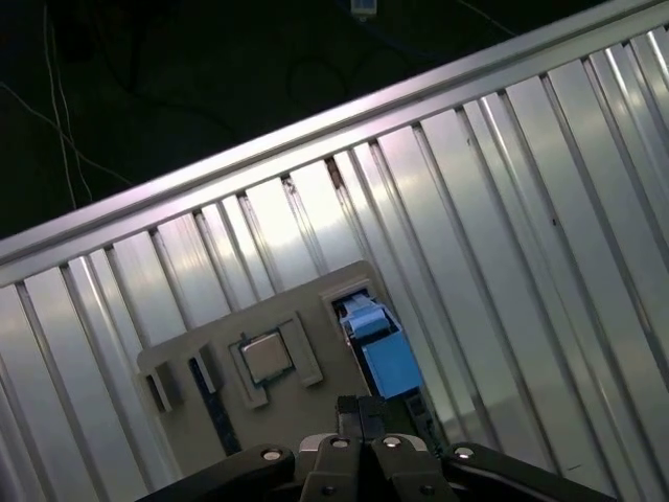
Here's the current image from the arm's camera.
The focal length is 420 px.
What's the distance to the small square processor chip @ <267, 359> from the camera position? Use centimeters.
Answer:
Roughly 32.9 centimeters
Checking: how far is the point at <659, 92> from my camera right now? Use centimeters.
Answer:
Roughly 36.0 centimeters
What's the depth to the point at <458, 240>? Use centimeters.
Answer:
Roughly 35.3 centimeters
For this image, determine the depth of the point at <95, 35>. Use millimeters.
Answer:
Roughly 1167 millimeters
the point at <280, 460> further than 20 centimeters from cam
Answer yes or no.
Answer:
No
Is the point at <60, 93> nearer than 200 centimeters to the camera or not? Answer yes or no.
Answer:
Yes
